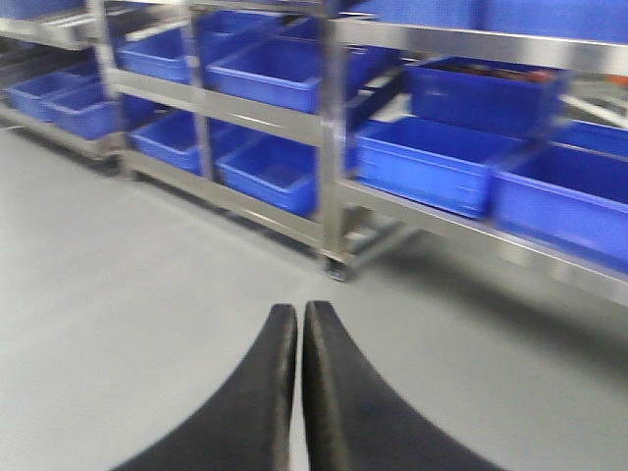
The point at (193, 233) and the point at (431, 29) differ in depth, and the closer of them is the point at (431, 29).
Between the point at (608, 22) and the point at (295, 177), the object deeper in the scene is the point at (295, 177).
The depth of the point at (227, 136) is 2.07 m.
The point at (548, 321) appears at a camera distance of 1.54 m.
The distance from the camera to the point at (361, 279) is 1.73 m.
